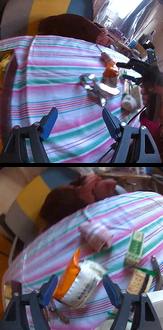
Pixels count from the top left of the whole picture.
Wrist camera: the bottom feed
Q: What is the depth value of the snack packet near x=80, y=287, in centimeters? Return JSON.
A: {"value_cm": 11.2}
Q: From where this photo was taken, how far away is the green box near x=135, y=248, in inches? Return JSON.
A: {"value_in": 4.8}
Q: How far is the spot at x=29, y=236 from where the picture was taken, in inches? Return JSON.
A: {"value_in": 33.4}
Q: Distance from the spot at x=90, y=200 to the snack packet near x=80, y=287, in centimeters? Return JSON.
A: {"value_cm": 36.6}
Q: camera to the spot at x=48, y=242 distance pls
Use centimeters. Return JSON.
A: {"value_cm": 28.2}
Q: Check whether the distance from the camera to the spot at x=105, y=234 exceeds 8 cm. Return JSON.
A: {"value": true}
